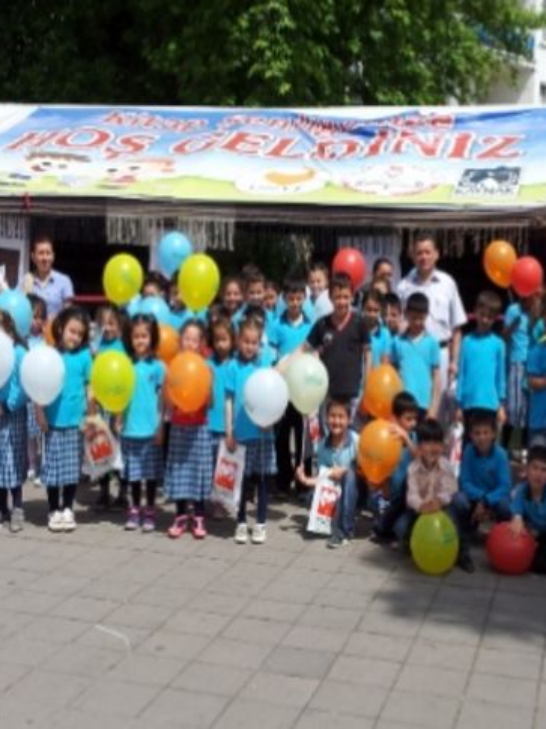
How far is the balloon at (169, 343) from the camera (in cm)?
759.8
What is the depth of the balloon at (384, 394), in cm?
703.1
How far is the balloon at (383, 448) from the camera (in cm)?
666.4
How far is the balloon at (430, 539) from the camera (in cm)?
646.5
